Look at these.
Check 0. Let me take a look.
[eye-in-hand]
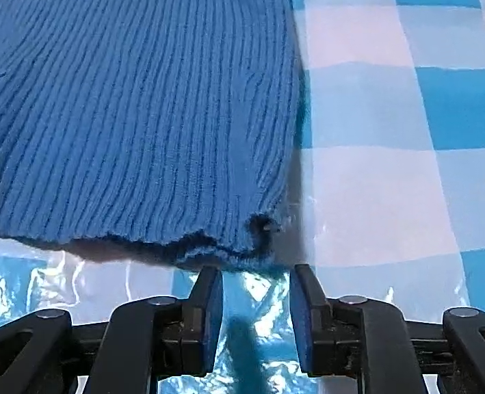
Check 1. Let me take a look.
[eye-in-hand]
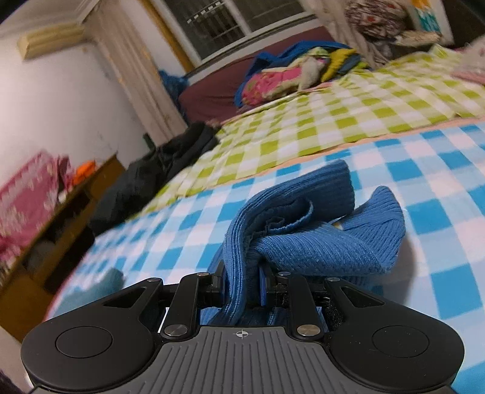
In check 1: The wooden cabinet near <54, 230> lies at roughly 95.3 centimeters from the camera.
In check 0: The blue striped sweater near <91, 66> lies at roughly 25.8 centimeters from the camera.
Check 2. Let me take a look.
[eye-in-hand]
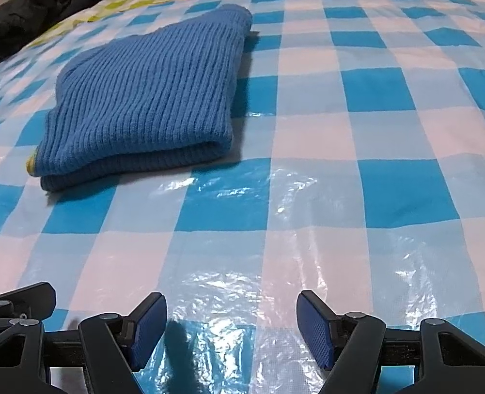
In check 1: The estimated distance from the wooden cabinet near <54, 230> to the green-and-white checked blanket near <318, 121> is 138.3 centimeters.
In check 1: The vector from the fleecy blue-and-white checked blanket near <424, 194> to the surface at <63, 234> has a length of 144.6 centimeters.
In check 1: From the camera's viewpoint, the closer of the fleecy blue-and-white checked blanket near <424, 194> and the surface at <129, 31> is the fleecy blue-and-white checked blanket near <424, 194>.
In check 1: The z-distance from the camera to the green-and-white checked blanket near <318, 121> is 59.1 centimeters.
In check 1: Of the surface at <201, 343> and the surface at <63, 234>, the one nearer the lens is the surface at <201, 343>.
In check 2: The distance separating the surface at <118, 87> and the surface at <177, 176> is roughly 9.0 centimeters.
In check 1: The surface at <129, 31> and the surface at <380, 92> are 249.5 centimeters apart.
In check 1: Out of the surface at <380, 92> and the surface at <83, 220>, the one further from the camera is the surface at <83, 220>.
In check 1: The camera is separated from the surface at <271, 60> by 150.6 centimeters.
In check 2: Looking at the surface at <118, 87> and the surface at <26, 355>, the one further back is the surface at <118, 87>.
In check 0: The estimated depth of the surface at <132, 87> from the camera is 25.1 centimeters.
